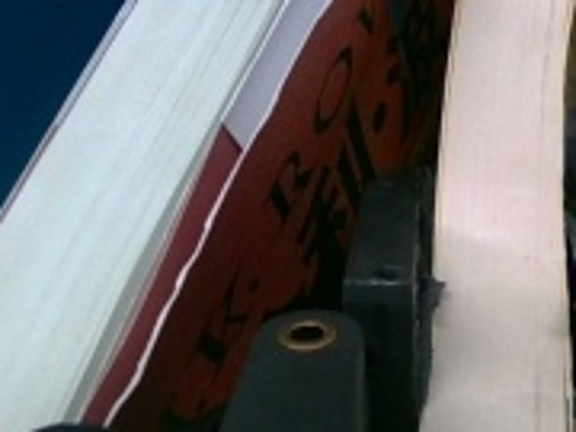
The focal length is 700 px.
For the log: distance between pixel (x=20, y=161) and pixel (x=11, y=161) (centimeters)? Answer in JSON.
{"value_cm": 0.2}
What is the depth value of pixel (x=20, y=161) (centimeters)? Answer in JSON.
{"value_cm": 12.6}
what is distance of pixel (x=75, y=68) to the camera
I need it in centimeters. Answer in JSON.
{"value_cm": 12.9}
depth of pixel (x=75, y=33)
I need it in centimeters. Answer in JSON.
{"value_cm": 12.6}
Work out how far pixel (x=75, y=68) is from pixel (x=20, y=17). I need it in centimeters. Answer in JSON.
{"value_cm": 1.4}
